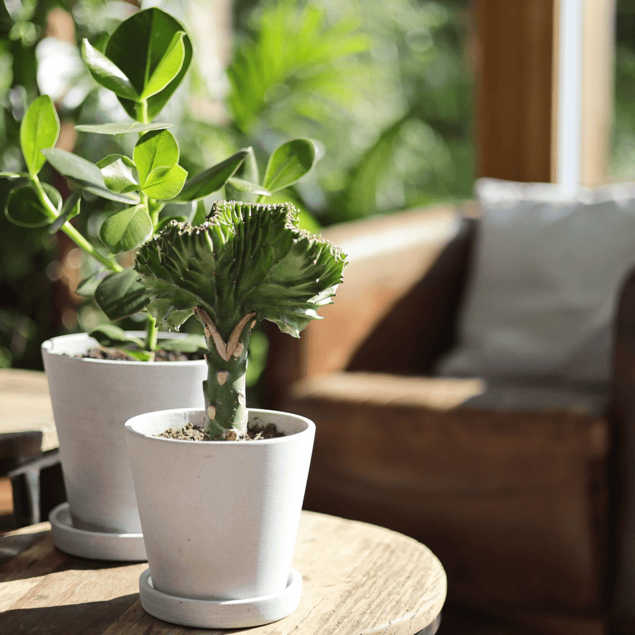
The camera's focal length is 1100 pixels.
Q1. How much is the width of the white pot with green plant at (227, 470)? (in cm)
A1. 12.7 cm

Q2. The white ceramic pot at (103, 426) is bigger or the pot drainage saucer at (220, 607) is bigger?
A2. the white ceramic pot

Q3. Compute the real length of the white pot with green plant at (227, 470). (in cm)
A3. 29.7 cm

